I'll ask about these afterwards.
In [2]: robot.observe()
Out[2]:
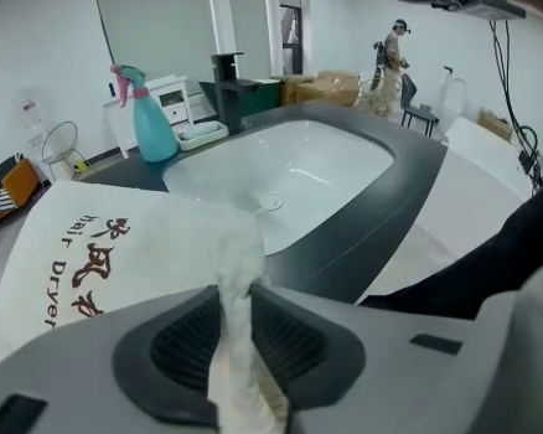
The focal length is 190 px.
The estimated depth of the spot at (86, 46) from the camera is 0.93 metres.
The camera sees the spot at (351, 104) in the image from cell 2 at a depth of 2.52 metres.
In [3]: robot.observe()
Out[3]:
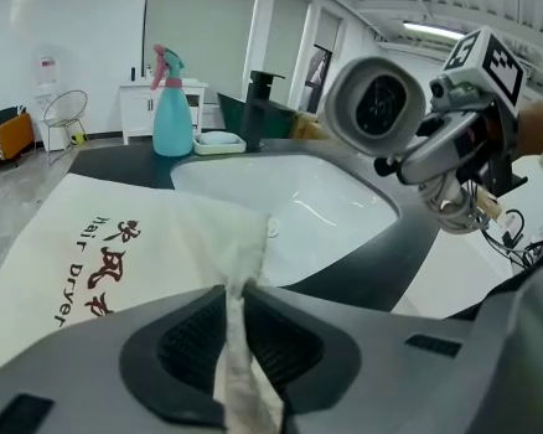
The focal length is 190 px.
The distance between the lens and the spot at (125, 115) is 1.46 metres.
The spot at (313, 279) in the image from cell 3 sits 0.20 metres from the camera.
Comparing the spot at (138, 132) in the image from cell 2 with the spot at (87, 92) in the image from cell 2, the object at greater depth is the spot at (87, 92) in the image from cell 2.
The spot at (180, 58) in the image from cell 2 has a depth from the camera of 1.82 metres.
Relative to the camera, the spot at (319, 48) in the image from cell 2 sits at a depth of 2.90 metres.
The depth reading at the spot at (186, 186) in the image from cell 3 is 0.30 metres.
